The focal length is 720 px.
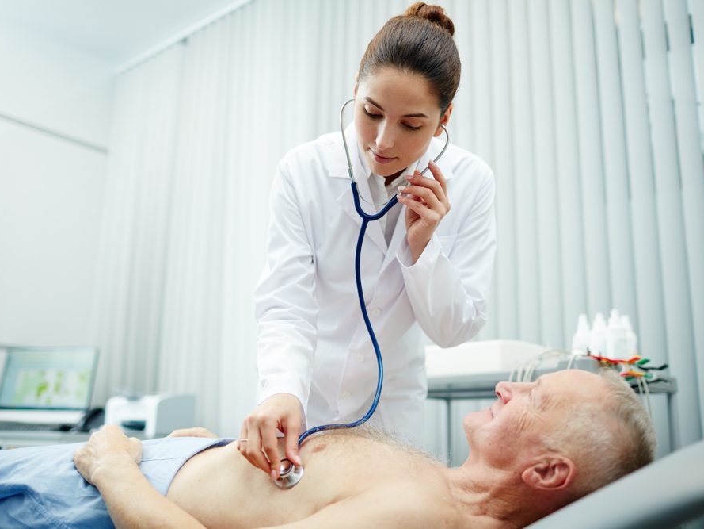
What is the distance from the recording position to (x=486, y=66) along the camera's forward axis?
9.65ft

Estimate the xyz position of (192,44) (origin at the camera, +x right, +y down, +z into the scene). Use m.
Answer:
(-0.96, -1.33, 4.35)

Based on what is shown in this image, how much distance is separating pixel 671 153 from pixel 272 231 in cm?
156

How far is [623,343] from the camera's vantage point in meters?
2.18

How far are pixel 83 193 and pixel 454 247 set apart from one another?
350 centimetres

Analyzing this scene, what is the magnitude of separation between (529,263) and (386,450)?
1656 millimetres

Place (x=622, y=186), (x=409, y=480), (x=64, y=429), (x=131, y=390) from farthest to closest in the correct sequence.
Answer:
(x=131, y=390) > (x=64, y=429) > (x=622, y=186) > (x=409, y=480)

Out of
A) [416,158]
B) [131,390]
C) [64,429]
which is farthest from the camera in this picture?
[131,390]

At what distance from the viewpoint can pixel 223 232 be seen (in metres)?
3.80

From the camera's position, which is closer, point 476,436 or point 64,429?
point 476,436

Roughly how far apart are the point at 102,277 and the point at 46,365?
97 centimetres

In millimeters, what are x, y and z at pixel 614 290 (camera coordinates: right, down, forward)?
(901, 90, 2448)

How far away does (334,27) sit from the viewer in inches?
140

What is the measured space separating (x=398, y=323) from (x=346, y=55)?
2.26 metres

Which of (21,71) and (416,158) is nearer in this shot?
(416,158)

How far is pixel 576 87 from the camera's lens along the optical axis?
2.69m

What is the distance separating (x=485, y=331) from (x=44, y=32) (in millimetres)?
3334

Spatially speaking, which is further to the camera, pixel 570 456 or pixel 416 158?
pixel 416 158

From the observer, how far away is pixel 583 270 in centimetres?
255

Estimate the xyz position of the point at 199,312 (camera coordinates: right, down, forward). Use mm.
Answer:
(-804, 250, 3776)

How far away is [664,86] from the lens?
96.6 inches

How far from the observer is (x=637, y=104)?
2.51 m

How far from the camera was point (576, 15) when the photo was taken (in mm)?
2714
